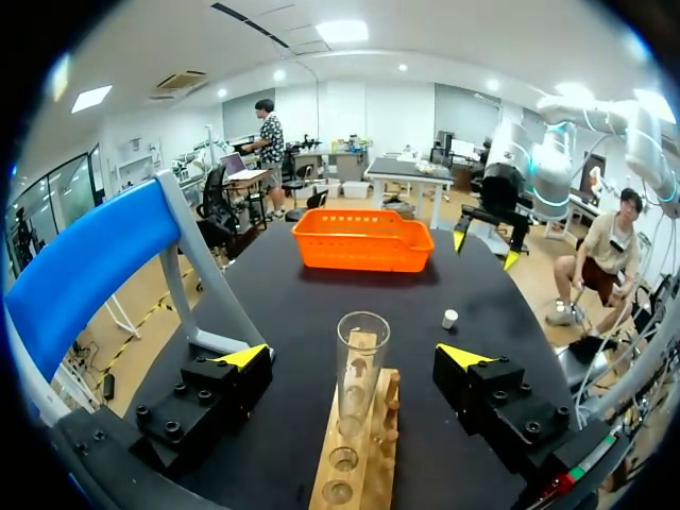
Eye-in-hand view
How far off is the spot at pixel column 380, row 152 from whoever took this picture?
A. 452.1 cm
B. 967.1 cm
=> A
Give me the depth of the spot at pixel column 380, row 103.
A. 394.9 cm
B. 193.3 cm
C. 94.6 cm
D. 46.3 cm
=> A
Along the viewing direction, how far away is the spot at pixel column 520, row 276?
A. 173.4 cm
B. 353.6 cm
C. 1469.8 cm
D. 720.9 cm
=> A
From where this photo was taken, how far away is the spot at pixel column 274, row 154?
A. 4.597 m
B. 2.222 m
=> B
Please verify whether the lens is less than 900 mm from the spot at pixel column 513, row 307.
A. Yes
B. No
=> A
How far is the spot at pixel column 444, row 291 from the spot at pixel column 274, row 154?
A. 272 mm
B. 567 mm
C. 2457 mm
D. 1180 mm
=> C
